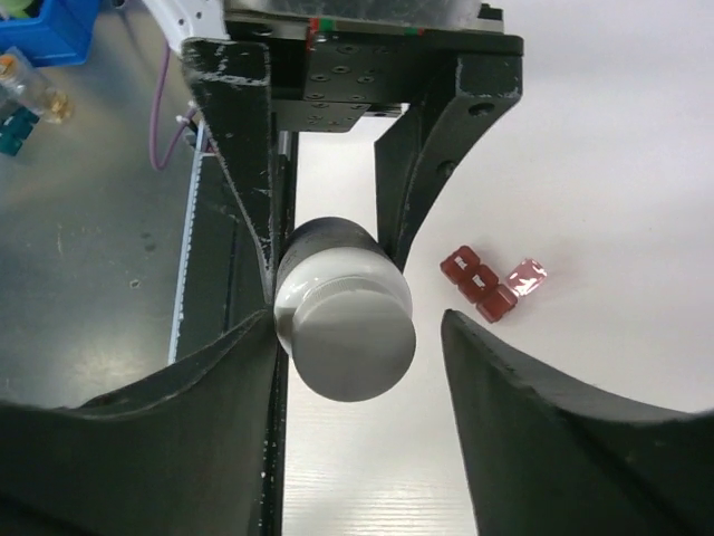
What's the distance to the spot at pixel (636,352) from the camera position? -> 44.6 centimeters
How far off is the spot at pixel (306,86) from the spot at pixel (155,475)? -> 12.5 centimeters
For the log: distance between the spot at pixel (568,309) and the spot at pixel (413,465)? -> 23.3 centimeters
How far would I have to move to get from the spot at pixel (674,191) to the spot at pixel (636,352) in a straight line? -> 19.1 centimeters
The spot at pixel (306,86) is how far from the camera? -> 14.8 centimeters
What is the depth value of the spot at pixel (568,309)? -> 46.8 centimeters
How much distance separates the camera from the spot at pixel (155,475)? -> 6.6 centimeters
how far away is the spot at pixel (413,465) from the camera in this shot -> 44.9 centimeters
